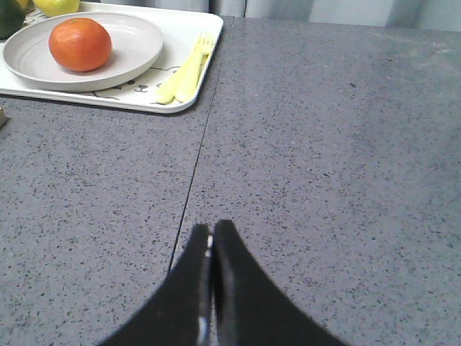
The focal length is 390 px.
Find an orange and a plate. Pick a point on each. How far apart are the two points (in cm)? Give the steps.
Orange: pixel (80, 42), depth ~ 46.0 cm
Plate: pixel (137, 39), depth ~ 57.5 cm
Difference in the image plane ~ 5.6 cm
Depth difference = 57.5 - 46.0 = 11.5 cm
Distance = sqrt(difference in the image plane**2 + depth difference**2) = sqrt(5.6**2 + 11.5**2) = 12.8 cm
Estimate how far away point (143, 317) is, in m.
0.069
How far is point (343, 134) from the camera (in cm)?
42.0
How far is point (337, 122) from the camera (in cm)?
43.8
